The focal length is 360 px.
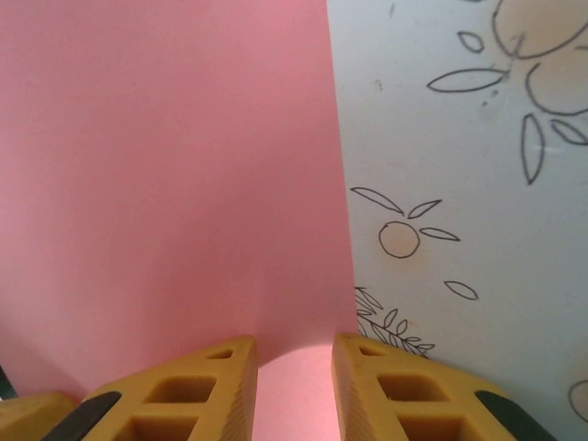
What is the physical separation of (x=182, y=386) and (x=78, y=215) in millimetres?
48

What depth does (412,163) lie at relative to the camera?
2.58 inches

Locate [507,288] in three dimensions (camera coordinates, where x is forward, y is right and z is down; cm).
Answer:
(6.2, 3.7, 1.2)

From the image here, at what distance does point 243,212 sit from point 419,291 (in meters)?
0.041

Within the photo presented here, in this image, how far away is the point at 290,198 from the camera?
7.9cm

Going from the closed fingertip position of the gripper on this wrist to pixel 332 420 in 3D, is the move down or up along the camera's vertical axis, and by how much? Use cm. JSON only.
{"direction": "down", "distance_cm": 2.1}

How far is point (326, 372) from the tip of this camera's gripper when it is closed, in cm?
1.0

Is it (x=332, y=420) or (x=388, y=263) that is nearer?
(x=388, y=263)

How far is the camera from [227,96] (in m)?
0.073

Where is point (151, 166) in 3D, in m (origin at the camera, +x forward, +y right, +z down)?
(0.082, -0.033, -0.012)

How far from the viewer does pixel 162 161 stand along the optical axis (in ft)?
0.266

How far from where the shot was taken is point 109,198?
86 millimetres

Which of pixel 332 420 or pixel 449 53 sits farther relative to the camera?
pixel 332 420

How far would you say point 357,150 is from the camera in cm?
7.2

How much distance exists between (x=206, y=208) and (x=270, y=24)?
0.041m

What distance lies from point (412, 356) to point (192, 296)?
5.5cm

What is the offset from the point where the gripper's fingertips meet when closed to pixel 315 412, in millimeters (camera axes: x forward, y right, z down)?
(6, 5, 19)

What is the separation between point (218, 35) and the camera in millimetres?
69

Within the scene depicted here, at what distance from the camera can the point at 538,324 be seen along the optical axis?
60 mm

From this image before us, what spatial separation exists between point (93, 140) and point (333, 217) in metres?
0.056

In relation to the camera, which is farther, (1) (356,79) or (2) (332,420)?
(2) (332,420)

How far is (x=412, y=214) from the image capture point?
0.226 feet

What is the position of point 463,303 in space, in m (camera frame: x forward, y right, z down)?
(0.068, 0.032, 0.016)

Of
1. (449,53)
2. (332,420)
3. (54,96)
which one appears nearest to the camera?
(449,53)

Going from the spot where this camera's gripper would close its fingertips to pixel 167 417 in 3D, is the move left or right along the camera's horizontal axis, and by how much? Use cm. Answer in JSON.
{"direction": "left", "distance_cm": 2.1}

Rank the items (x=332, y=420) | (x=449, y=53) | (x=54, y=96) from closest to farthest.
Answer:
(x=449, y=53) < (x=54, y=96) < (x=332, y=420)
